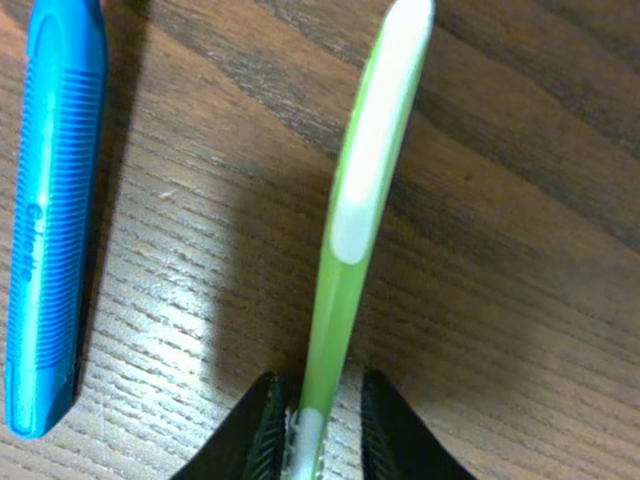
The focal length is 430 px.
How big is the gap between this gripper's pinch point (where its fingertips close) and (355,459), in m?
0.020

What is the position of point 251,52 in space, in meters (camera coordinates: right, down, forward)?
(-0.014, -0.037, 0.085)

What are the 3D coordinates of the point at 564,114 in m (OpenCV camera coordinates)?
(0.048, -0.025, 0.085)

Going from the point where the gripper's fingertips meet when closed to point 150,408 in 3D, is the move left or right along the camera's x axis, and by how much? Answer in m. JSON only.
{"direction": "left", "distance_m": 0.037}

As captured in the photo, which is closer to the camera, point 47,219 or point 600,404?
point 47,219

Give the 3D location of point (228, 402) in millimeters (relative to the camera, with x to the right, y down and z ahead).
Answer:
(-21, 37, 98)

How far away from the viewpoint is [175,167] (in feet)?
0.291

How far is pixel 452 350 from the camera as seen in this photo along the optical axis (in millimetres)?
94

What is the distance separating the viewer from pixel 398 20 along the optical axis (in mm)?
79

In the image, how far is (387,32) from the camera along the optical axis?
0.260ft

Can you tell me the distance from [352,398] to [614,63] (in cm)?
8.6

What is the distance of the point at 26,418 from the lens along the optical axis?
0.087 meters

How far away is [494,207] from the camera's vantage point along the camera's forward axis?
89 millimetres

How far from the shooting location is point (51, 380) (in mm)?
86

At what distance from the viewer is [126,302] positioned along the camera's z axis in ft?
0.309

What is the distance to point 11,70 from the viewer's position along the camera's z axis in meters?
0.086

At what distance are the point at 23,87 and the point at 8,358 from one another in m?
0.055

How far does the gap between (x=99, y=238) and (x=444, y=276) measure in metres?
0.074

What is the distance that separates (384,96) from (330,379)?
0.188ft

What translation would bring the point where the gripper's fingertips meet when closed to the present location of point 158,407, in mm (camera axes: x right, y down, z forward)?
(-35, 4, 3)

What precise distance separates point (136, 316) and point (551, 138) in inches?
3.72

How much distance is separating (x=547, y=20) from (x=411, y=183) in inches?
1.56
